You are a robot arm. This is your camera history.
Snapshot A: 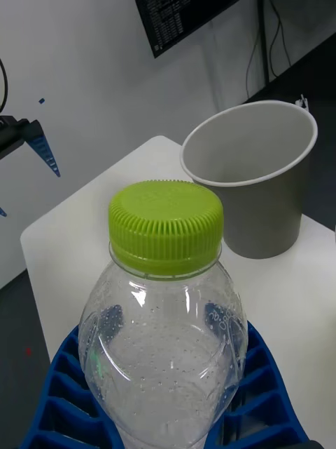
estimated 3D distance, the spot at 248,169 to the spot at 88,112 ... 5 ft
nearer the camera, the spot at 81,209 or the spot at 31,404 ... the spot at 81,209
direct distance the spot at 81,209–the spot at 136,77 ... 4 ft
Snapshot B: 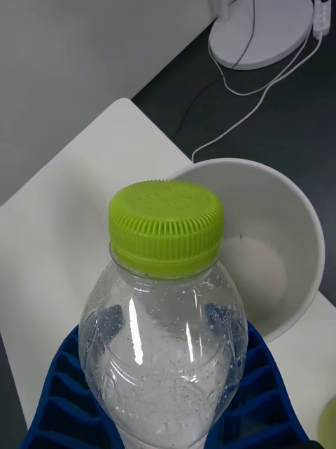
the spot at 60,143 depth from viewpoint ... 6 ft
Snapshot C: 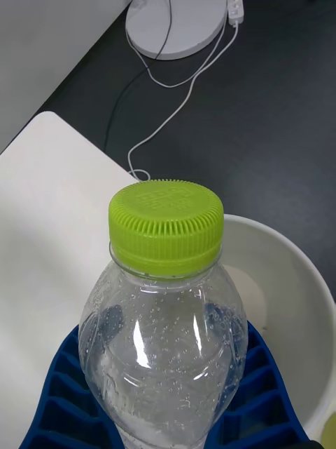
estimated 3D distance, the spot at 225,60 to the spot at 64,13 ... 3 ft
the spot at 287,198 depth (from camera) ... 4 ft
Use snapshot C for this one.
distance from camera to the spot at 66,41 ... 5 ft
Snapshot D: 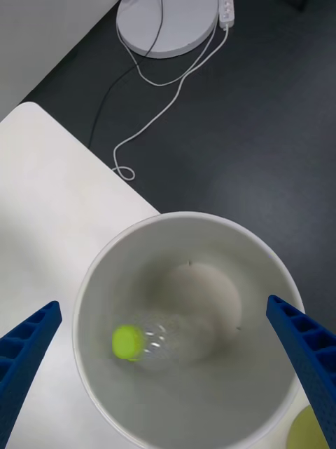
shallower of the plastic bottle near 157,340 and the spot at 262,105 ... the plastic bottle near 157,340
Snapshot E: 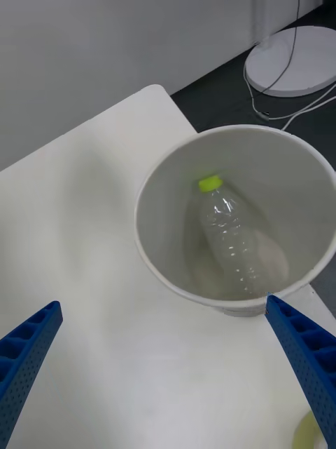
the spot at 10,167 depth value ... 3 ft
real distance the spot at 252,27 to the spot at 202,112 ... 2 ft
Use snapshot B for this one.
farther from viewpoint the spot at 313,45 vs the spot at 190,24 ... the spot at 190,24
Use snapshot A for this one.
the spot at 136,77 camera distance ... 6 ft
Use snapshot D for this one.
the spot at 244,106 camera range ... 4 ft
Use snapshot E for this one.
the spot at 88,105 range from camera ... 5 ft
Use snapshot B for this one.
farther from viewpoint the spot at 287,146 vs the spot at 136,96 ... the spot at 136,96
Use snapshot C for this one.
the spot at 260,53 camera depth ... 5 ft
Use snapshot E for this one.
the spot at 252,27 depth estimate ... 6 ft
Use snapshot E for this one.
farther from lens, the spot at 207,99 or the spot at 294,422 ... the spot at 207,99
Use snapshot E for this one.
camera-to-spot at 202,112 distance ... 6 ft
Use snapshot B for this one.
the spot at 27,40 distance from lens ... 4 ft
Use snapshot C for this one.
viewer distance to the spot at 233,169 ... 4 ft
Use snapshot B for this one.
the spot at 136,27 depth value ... 5 ft
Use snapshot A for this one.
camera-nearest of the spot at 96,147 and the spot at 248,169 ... the spot at 248,169
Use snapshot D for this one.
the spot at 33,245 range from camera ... 2 ft
